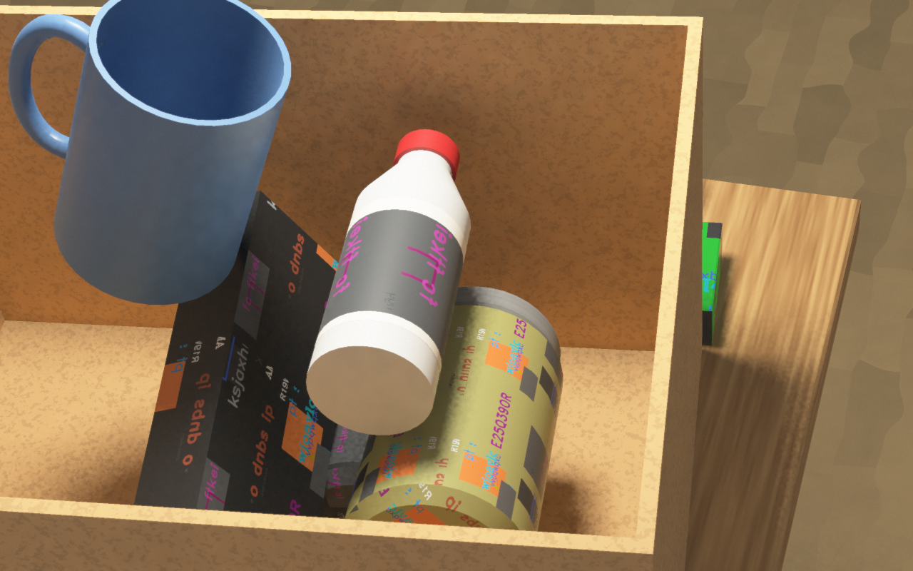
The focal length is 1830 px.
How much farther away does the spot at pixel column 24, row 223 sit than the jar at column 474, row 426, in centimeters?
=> It's 20.1 cm deeper.
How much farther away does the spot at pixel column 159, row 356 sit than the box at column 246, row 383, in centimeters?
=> It's 19.0 cm deeper.
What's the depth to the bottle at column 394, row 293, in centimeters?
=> It's 76.1 cm away.
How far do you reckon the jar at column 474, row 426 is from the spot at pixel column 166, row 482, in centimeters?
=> Close to 13.6 cm.
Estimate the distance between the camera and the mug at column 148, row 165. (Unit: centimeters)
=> It's about 74.7 cm away.
